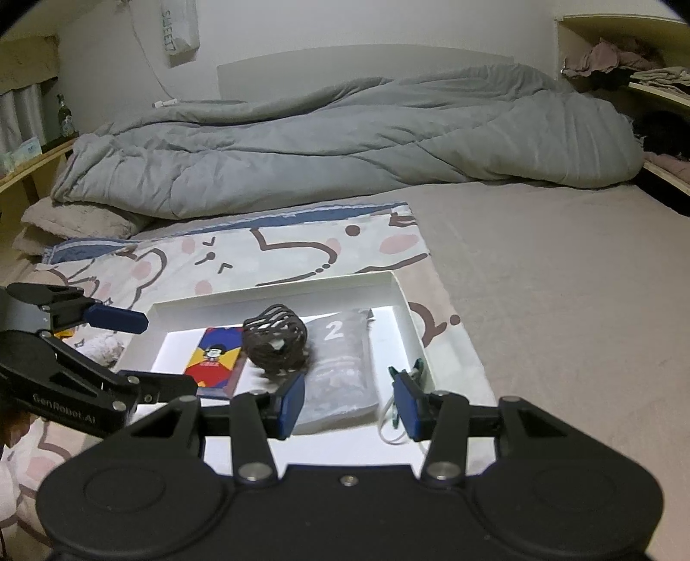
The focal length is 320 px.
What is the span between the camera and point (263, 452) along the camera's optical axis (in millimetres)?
62

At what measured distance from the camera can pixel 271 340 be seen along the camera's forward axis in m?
0.29

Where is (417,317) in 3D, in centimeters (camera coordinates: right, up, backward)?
(7.3, -2.0, -35.3)

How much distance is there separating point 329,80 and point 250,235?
33.10 inches

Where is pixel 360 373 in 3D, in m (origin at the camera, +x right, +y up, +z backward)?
(0.008, -0.066, -0.285)

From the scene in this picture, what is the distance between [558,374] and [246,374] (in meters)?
0.34

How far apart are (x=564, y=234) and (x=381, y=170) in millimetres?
424

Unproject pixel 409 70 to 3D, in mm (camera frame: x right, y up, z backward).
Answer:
(217, 864, -971)

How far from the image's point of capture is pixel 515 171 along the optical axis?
2.265 ft

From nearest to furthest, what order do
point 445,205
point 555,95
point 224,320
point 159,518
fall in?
point 159,518
point 224,320
point 445,205
point 555,95

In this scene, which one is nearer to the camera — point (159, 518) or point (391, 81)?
point (159, 518)

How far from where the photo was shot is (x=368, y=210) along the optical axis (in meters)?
0.60

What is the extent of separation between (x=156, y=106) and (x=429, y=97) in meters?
0.93

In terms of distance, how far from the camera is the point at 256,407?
85mm

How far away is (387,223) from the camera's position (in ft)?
1.73

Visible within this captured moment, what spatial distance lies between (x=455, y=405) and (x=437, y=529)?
0.05 metres

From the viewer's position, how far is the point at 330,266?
48.2 cm

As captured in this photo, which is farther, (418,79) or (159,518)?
(418,79)

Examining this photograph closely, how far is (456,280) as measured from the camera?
44.0 cm

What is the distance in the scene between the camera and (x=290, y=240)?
52.6cm

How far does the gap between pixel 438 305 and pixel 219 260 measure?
1.185 ft

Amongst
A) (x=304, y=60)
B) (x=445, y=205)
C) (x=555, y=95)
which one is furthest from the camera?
(x=304, y=60)

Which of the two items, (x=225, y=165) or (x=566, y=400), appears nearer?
(x=566, y=400)
